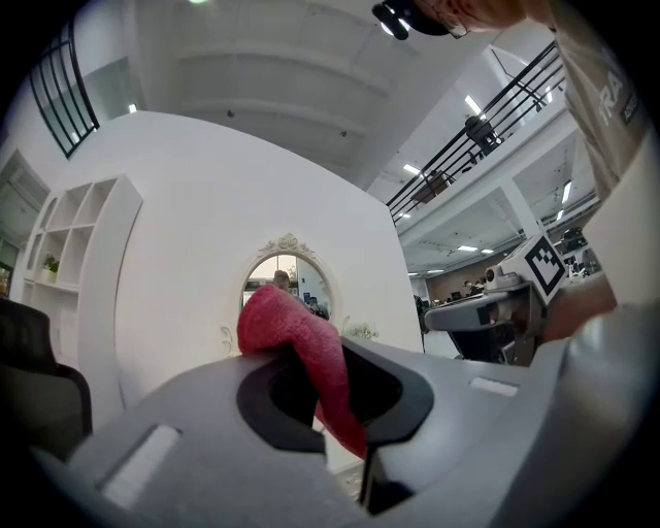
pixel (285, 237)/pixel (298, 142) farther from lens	pixel (298, 142)
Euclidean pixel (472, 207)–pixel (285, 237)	328 cm
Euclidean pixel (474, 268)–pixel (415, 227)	457 cm
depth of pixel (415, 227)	335 cm
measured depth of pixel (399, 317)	103 cm
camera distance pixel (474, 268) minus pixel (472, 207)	295 cm
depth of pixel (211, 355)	55 cm
